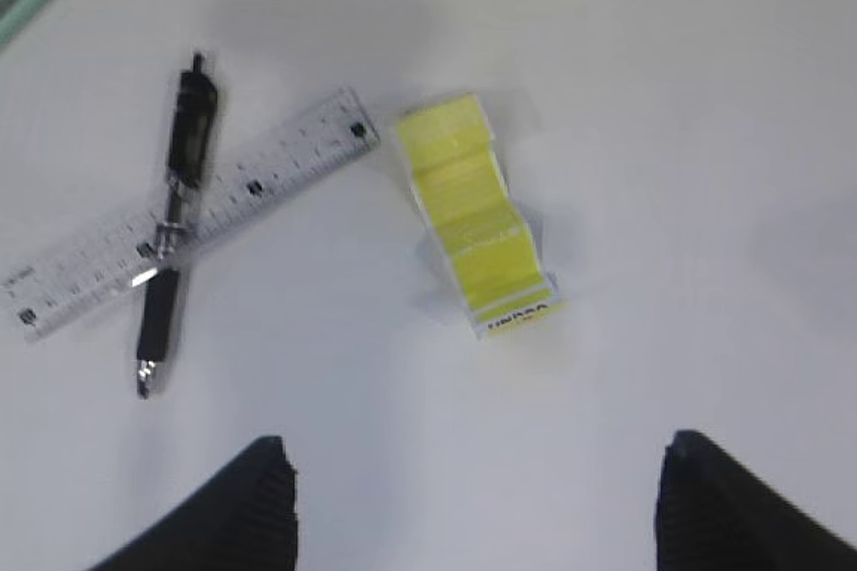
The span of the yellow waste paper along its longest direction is 3.8 inches.
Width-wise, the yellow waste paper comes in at 1.4 inches.
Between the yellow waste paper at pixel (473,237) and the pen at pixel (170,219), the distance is 4.9 inches.
